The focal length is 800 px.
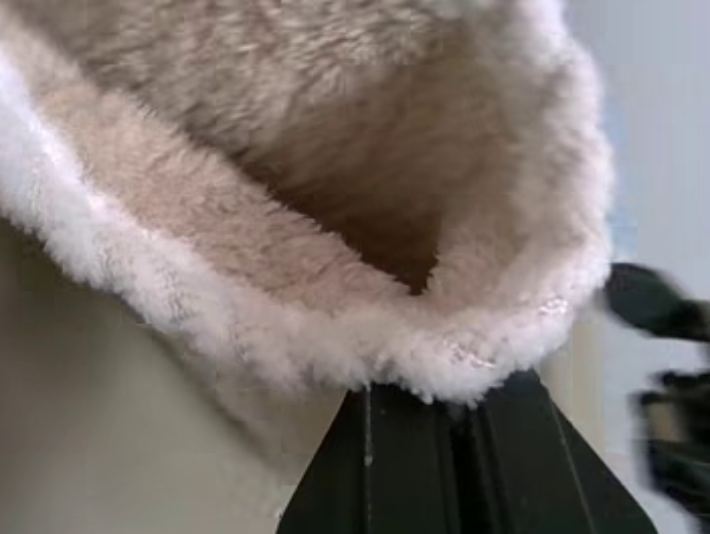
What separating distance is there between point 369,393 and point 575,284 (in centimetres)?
2.2

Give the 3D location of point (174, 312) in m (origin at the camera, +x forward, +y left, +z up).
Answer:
(0.081, 0.018, -0.005)

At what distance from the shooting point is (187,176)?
0.115 m

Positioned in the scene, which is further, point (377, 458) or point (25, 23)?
point (25, 23)

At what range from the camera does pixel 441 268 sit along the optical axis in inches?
3.55

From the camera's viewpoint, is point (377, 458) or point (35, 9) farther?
point (35, 9)

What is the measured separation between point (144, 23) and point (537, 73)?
55 mm

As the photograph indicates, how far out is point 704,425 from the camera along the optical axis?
33.7 cm

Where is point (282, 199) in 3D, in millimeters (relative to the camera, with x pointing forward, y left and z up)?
(120, 11, 10)

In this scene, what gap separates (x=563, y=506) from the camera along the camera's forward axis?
0.065 metres

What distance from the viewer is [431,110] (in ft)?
0.315

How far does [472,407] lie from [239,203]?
0.055 m

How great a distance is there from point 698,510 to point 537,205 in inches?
12.38

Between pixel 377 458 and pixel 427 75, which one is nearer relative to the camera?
pixel 377 458

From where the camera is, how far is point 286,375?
0.078 metres

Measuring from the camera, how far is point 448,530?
2.48 inches

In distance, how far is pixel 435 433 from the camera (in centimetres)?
7.0

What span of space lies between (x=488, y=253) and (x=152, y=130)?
57 millimetres

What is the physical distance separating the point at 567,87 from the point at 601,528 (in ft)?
0.142

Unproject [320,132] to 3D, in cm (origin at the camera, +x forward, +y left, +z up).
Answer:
(10.9, 0.5, 1.8)

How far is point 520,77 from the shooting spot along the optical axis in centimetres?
8.4
